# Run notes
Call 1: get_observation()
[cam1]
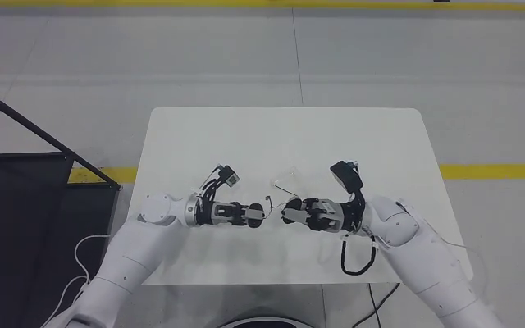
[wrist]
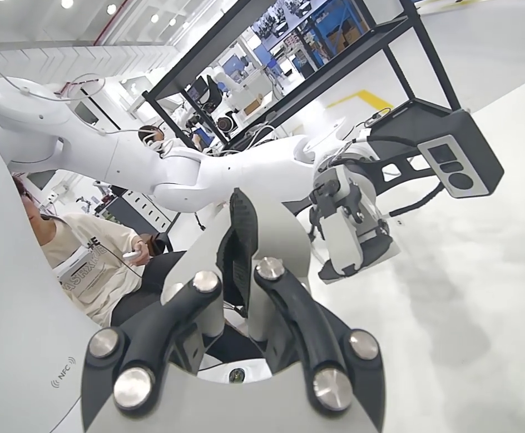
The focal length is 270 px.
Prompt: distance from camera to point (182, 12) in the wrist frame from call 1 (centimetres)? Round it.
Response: Somewhere near 417 cm.

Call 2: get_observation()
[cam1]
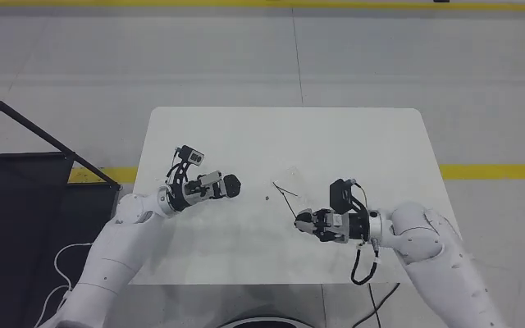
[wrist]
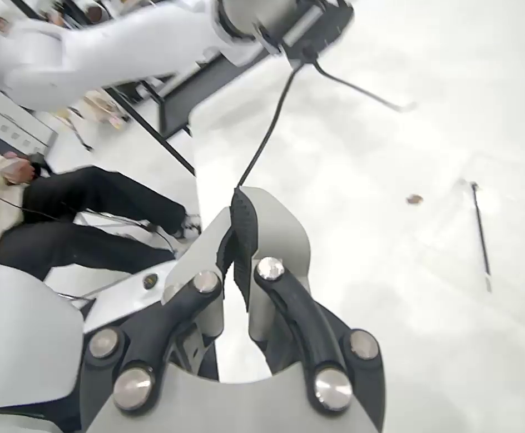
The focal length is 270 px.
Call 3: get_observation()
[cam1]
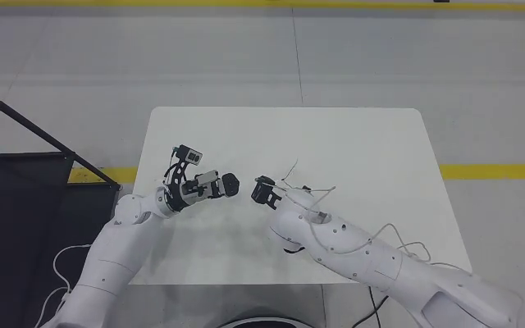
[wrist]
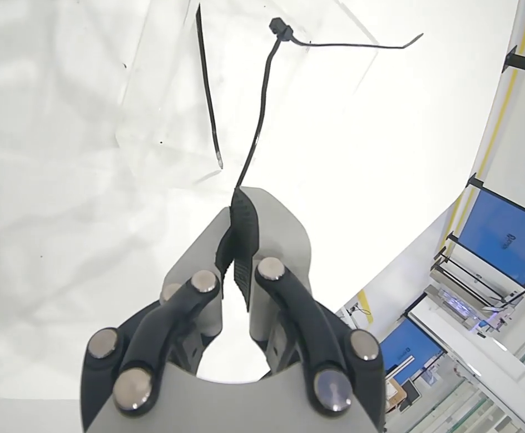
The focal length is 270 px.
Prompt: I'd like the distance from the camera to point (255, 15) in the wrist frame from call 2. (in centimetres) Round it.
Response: Approximately 23 cm.

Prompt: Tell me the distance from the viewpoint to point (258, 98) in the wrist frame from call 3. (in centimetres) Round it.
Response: Roughly 16 cm.

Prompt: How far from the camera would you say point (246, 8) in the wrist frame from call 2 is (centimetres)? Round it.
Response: 23 cm from the camera.

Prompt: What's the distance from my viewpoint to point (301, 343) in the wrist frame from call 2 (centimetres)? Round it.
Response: Point (301, 343) in the wrist frame from call 2 sits about 7 cm away.

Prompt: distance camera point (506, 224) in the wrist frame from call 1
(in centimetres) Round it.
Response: Roughly 32 cm from the viewpoint.

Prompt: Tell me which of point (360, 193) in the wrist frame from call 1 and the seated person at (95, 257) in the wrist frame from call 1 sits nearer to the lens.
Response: Point (360, 193) in the wrist frame from call 1, it seems.

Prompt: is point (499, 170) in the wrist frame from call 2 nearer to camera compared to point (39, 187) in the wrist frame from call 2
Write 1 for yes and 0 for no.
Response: 1

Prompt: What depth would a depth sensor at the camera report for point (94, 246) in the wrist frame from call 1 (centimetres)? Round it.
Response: It's about 90 cm away.

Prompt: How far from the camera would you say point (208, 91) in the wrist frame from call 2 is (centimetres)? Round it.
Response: Roughly 89 cm from the viewpoint.

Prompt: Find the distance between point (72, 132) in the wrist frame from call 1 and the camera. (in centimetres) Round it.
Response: Around 39 cm.

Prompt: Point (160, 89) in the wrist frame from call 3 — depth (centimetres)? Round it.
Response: Point (160, 89) in the wrist frame from call 3 sits about 12 cm away.

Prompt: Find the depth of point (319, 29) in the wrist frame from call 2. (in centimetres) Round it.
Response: Around 22 cm.

